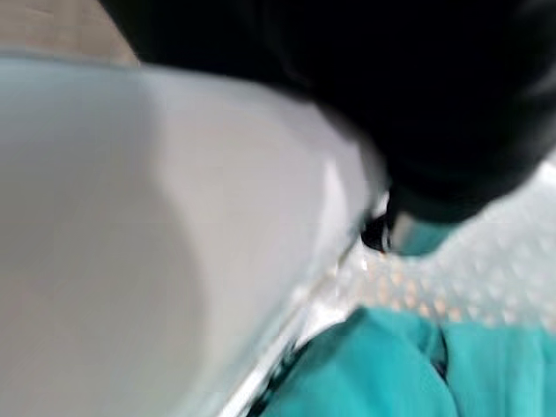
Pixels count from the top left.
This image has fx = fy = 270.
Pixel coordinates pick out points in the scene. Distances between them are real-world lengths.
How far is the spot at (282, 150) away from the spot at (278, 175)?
Approximately 7 mm.
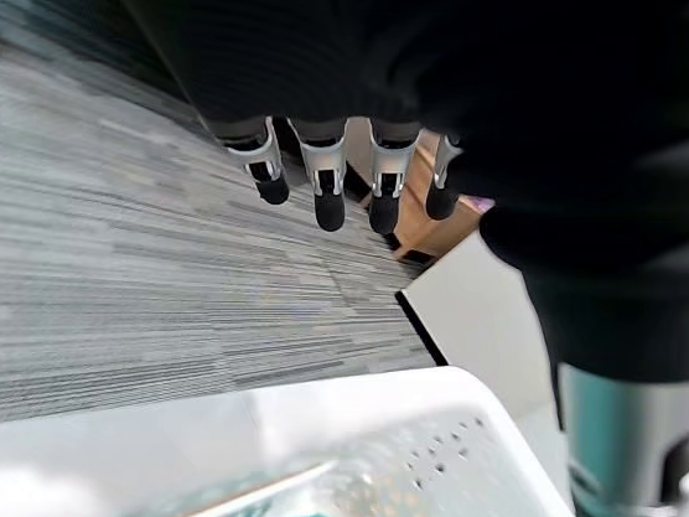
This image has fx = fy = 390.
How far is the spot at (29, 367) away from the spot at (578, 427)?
Approximately 794 mm.
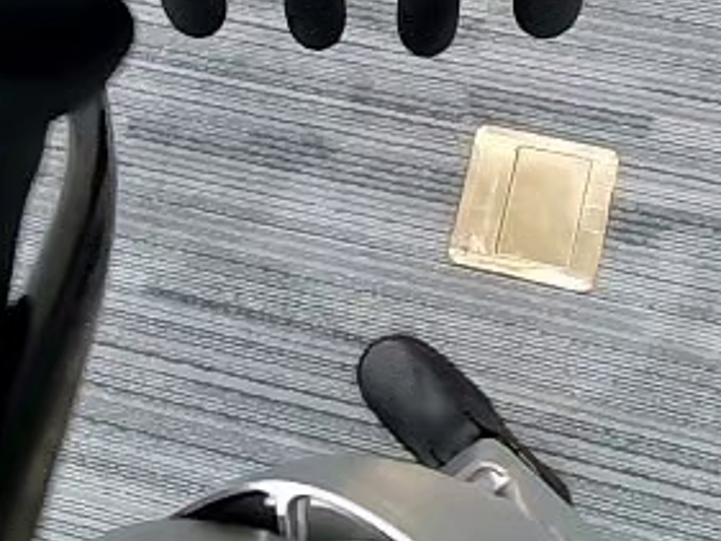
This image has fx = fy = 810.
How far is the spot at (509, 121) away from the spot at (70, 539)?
Approximately 452 mm.
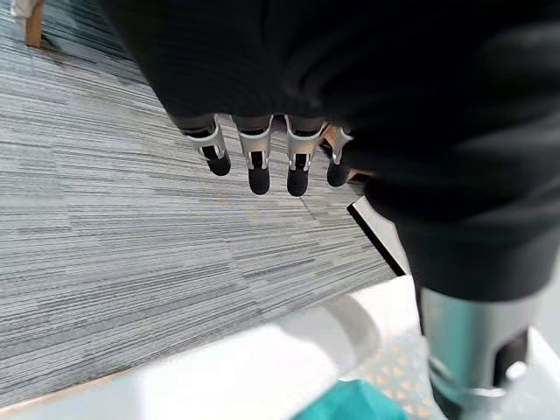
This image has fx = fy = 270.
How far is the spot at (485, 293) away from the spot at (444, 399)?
Approximately 54 mm.
